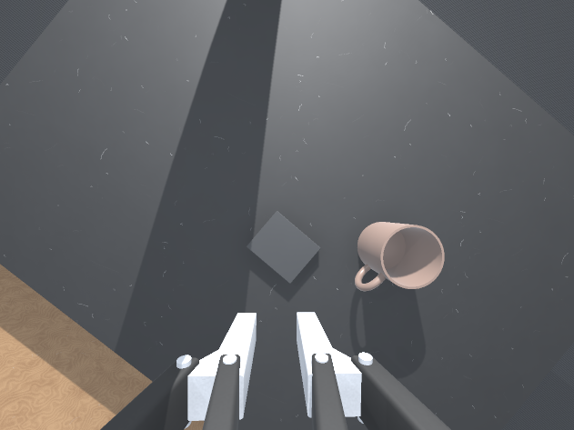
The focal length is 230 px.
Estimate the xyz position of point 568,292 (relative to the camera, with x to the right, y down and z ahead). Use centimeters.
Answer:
(47.7, 13.1, 38.6)

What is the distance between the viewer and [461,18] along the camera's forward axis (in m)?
1.022

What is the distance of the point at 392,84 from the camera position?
37.5 cm

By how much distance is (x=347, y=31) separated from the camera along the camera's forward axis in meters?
0.372

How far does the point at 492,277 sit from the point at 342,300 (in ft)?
0.839

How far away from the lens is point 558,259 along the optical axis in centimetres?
38.5

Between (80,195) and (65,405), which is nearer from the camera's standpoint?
(80,195)

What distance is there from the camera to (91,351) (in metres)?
0.548

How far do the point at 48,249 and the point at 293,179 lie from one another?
0.410m

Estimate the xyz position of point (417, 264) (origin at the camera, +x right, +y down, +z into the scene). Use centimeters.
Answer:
(19.1, 7.2, 33.2)

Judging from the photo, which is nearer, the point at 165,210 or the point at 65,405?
the point at 165,210

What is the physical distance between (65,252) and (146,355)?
0.211 metres

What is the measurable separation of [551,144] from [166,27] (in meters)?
0.660

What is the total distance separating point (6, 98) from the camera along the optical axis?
1.189 ft

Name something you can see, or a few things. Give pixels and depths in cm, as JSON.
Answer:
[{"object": "mug", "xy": [401, 255], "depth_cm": 37.5}, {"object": "box", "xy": [283, 247], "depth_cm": 35.3}]

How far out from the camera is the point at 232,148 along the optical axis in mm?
371

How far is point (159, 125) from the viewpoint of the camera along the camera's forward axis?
368 millimetres

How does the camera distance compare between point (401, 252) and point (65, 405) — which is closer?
point (401, 252)
